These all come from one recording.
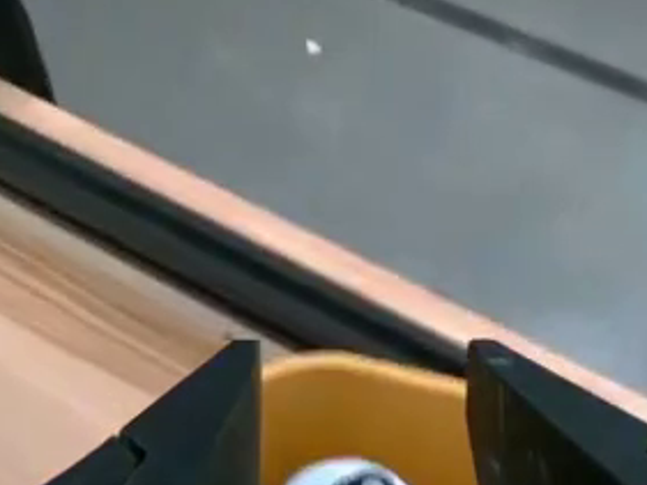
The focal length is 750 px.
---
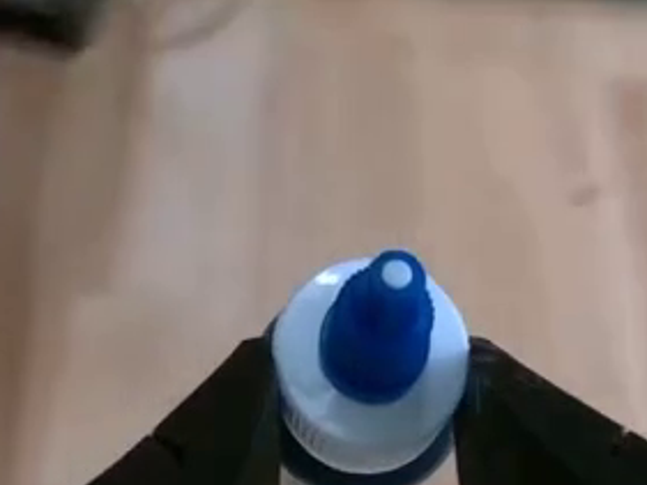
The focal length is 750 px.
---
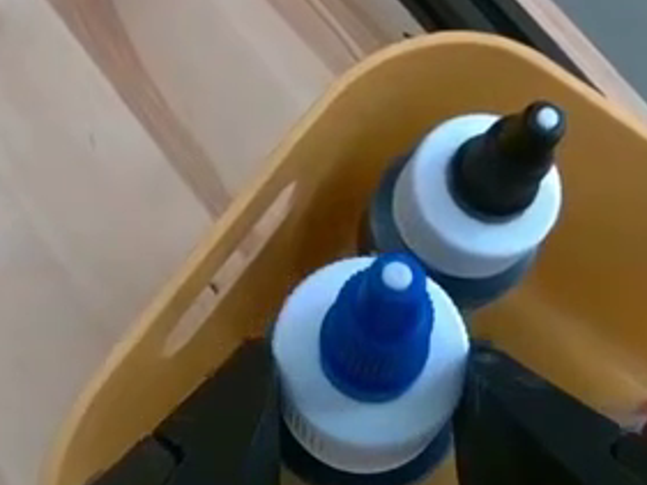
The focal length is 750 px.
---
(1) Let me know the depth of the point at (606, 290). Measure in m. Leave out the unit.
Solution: 0.20
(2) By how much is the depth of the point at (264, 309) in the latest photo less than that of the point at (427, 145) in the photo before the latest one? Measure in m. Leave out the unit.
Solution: 0.13
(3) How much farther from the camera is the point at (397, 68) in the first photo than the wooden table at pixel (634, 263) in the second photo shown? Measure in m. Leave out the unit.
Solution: 1.25
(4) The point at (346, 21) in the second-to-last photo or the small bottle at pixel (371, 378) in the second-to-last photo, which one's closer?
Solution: small bottle at pixel (371, 378) in the second-to-last photo
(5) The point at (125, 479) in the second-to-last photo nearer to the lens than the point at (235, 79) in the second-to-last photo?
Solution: Yes
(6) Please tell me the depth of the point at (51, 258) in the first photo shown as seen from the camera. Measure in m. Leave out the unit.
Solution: 0.26
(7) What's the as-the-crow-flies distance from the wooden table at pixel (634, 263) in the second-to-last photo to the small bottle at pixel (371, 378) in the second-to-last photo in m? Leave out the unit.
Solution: 0.25
